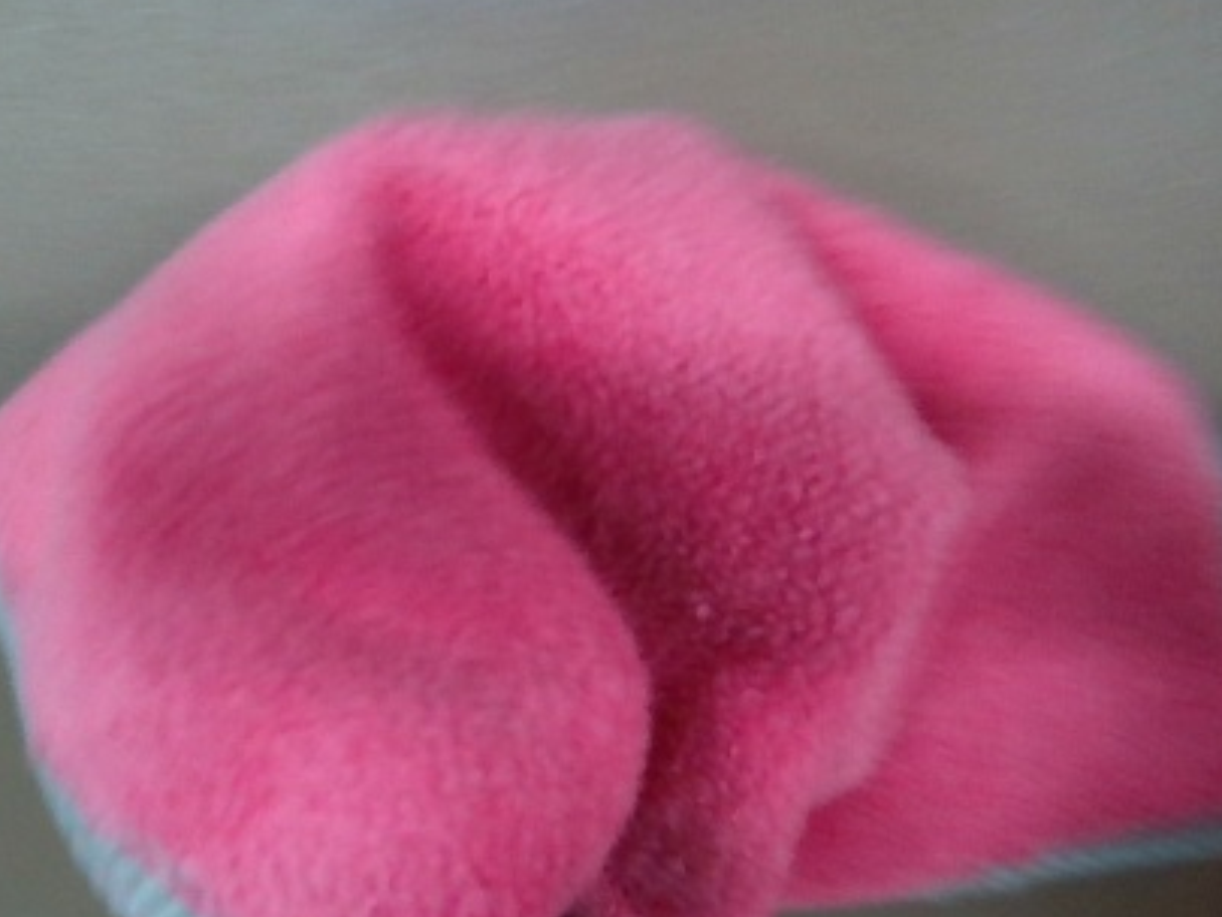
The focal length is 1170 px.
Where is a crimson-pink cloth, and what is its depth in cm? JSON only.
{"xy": [565, 538], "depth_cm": 14.0}
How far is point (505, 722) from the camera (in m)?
0.116
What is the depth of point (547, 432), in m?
0.140
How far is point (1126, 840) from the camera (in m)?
0.168
